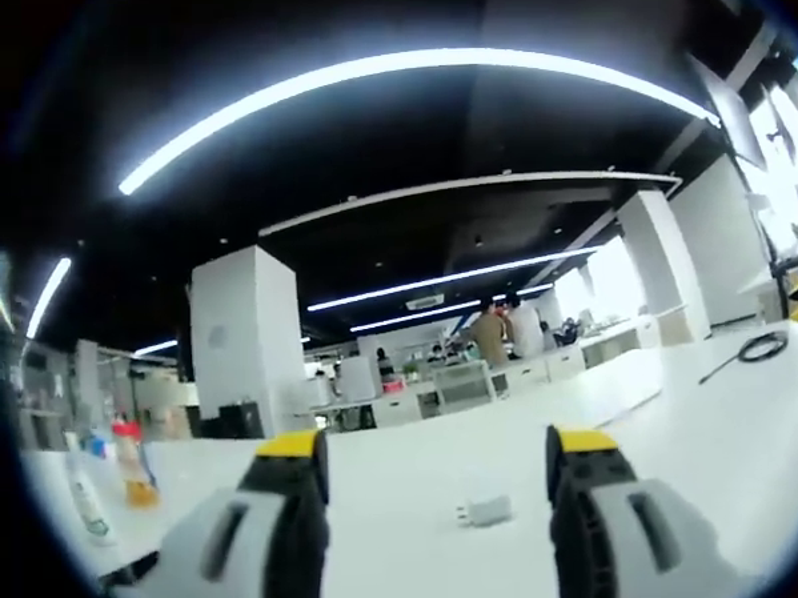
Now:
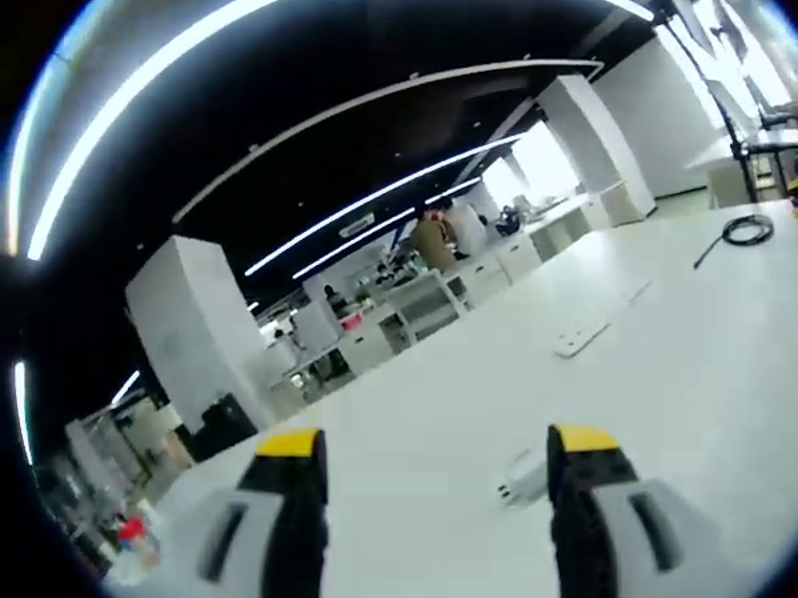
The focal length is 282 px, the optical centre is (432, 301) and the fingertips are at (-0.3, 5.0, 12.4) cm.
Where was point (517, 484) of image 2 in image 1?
[475, 508]
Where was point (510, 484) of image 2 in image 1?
[469, 507]
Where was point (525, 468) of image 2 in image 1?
[485, 497]
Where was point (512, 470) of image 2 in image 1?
[474, 497]
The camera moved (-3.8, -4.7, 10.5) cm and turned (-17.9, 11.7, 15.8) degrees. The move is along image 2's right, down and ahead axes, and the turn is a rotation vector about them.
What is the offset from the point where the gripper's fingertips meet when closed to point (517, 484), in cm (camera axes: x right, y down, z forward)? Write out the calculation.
In image 1: (475, 508)
Lens distortion: noticeable, but triangulation still works here
Corrected for the turn = (475, 508) rotated by (17.9, -11.7, -15.8) degrees = (450, 384)
Disparity in y = 384 - 484 = -100 px
Pixels from centre = 384 - 301 = 83 px
Depth = (focal length * move down - pixels from centre * move ahead) / disparity = (282 * (-4.7) - 83 * 10.5) / (-100) = (-1325.4 - 871.5) / (-100) = -2196.9 / (-100) = 22.0 cm
Right of the camera ≈ 8.2 cm
Down from the camera ≈ 17.6 cm
Offset = (right, down, depth) - fingertips = (8.2, 17.6, 22.0) - (-0.3, 5.0, 12.4) = (8.5, 12.6, 9.6) cm
Would the fingertips close on that exact spot? no
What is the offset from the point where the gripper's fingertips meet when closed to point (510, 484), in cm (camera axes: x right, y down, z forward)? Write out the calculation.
In image 1: (469, 507)
Lens distortion: noticeable, but triangulation still works here
Corrected for the turn = (469, 507) rotated by (17.9, -11.7, -15.8) degrees = (445, 385)
Disparity in y = 385 - 484 = -99 px
Pixels from centre = 385 - 301 = 84 px
Depth = (focal length * move down - pixels from centre * move ahead) / disparity = (282 * (-4.7) - 84 * 10.5) / (-99) = (-1325.4 - 882) / (-99) = -2207.4 / (-99) = 22.3 cm
Right of the camera ≈ 7.6 cm
Down from the camera ≈ 17.7 cm
Offset = (right, down, depth) - fingertips = (7.6, 17.7, 22.3) - (-0.3, 5.0, 12.4) = (7.9, 12.7, 9.9) cm
Would the fingertips close on that exact spot? no
